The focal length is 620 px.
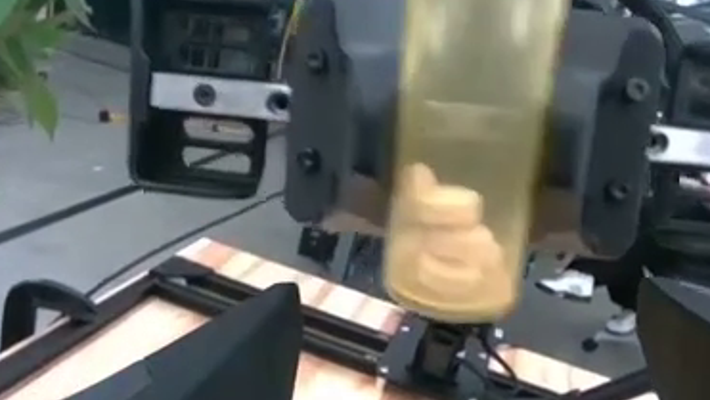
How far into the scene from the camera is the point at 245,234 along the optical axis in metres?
2.926

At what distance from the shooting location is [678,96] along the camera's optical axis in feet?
0.555

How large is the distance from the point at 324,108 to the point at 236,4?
0.157ft

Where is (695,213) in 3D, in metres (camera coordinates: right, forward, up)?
(0.101, 0.176, -0.004)

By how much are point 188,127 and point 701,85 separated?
0.151 metres

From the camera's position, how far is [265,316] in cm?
9.1

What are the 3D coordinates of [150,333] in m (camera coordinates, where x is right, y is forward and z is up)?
(-0.232, 0.732, -0.154)

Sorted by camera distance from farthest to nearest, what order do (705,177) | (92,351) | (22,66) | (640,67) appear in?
(92,351), (22,66), (705,177), (640,67)

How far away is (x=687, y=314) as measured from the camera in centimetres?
8.5

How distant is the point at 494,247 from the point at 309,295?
2.656ft

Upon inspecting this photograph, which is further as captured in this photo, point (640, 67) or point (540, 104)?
point (640, 67)

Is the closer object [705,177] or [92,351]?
[705,177]

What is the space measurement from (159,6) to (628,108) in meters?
0.128

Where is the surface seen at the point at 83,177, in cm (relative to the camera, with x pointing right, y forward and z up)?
(-139.6, 333.7, 11.9)

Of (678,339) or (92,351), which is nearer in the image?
(678,339)

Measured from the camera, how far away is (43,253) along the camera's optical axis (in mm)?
2564

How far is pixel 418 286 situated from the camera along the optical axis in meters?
0.097

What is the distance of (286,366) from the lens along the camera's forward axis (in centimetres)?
9.8

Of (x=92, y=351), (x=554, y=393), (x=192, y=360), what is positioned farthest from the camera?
(x=554, y=393)

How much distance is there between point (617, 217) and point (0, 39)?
26.2 centimetres

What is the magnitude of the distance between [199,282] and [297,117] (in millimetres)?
715

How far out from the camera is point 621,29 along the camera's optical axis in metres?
0.146

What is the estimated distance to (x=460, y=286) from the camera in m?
0.096
